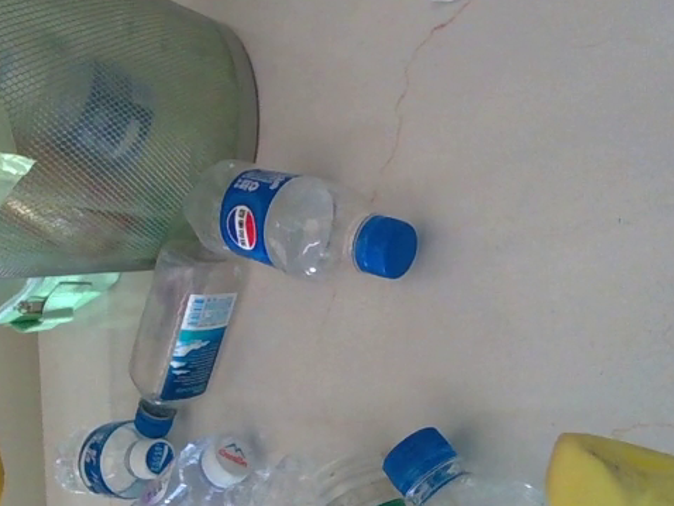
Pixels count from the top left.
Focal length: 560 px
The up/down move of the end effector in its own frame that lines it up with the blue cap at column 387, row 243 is 0.040 m down.
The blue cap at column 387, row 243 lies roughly 0.187 m from the fingertips.
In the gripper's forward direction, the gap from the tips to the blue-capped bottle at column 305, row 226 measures 0.200 m.
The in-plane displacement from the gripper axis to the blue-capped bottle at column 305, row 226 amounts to 0.017 m right and 0.042 m down.
